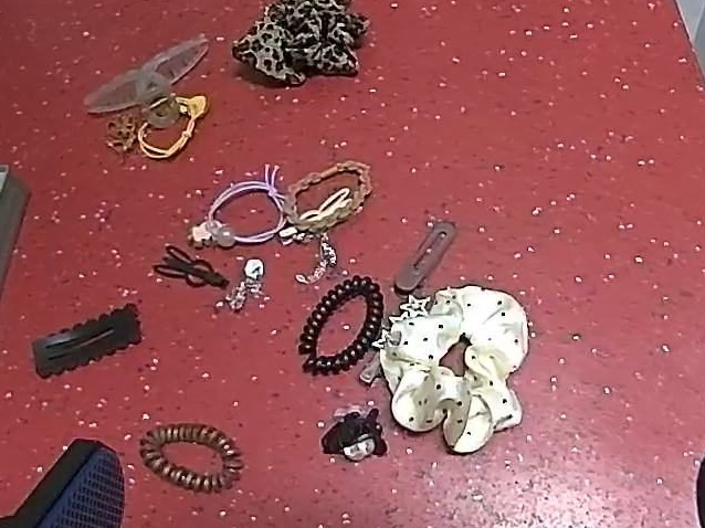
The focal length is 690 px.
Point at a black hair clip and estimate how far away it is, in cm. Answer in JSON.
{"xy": [355, 439], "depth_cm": 35.3}
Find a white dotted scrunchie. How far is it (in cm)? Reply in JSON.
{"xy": [471, 404], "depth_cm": 33.2}
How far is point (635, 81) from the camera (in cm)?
46.6
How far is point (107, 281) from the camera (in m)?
0.418
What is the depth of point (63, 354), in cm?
38.8
